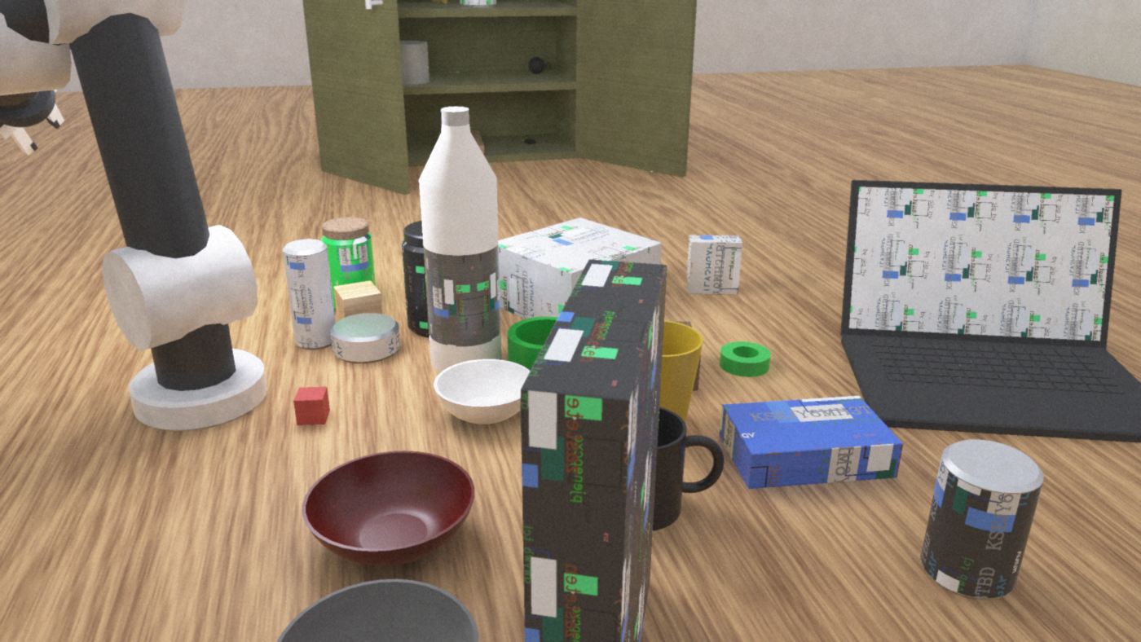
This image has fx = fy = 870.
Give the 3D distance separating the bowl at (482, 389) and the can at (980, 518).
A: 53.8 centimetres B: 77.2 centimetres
A
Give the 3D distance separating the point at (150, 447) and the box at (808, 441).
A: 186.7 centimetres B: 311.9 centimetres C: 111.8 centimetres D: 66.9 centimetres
D
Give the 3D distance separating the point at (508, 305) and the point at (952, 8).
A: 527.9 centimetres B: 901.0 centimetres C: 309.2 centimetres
C
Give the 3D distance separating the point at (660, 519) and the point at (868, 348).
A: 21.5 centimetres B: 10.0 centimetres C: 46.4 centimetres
C
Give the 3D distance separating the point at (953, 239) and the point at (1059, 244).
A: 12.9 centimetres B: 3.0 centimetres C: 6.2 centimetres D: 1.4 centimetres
A
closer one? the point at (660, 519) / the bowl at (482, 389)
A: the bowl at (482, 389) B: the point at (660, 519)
B
